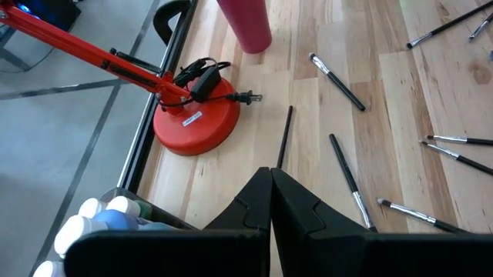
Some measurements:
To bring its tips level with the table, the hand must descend 0.203 m.
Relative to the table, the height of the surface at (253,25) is 0.053 m.
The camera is 0.306 m above the table.
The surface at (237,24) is 0.064 m above the table.
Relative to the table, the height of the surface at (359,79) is 0.000 m.
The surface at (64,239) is 0.168 m above the table.
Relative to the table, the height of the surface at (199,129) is 0.026 m.
